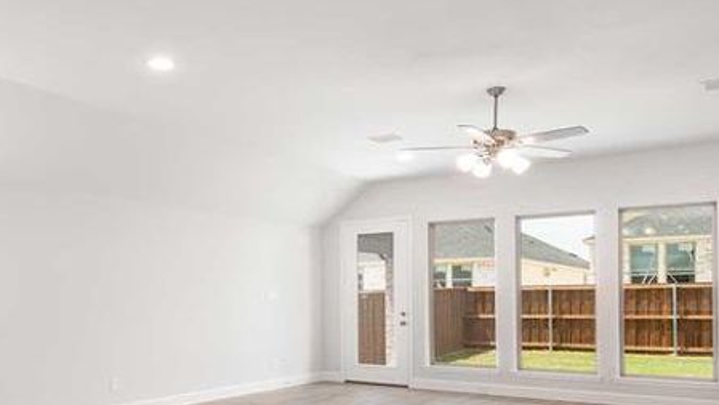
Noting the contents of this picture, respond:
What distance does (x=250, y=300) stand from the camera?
324 inches

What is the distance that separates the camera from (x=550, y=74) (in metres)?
4.97

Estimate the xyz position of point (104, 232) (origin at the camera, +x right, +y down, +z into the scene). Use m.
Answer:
(-2.58, 0.31, 6.44)

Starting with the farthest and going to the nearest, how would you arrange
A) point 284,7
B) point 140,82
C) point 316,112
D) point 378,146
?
point 378,146, point 316,112, point 140,82, point 284,7

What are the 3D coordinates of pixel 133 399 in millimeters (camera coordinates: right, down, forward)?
(-2361, 2041, 6469)

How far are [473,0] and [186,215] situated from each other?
4.63 meters

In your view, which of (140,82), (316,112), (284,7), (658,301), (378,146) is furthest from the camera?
(658,301)

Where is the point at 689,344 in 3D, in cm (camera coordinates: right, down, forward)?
(387, 175, 828)

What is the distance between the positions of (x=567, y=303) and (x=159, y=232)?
5.35 meters

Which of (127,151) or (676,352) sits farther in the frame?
(676,352)

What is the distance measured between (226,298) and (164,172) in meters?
1.97

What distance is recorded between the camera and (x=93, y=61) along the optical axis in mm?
4363

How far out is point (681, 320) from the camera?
8.32 meters

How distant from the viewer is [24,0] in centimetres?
347

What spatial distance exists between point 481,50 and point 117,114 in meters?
2.95

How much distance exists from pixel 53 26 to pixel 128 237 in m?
3.27

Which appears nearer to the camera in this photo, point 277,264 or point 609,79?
point 609,79

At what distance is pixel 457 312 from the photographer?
9.06 meters

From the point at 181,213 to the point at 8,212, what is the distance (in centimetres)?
207

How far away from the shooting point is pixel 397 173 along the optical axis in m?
8.63

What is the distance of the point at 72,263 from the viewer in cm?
610

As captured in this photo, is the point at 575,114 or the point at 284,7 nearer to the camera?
the point at 284,7

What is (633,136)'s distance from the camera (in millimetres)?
6956
